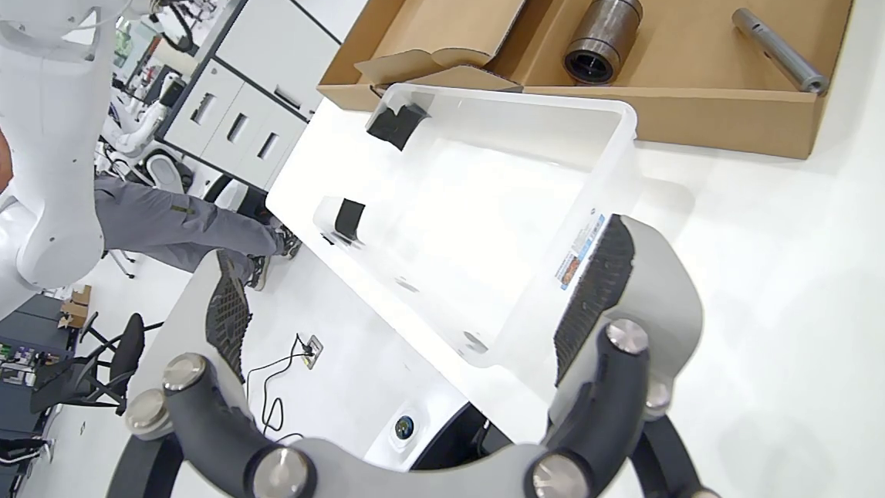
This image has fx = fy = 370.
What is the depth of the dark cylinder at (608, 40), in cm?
35.7
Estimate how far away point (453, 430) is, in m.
0.763
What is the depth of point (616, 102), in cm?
23.9
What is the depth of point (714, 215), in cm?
26.0
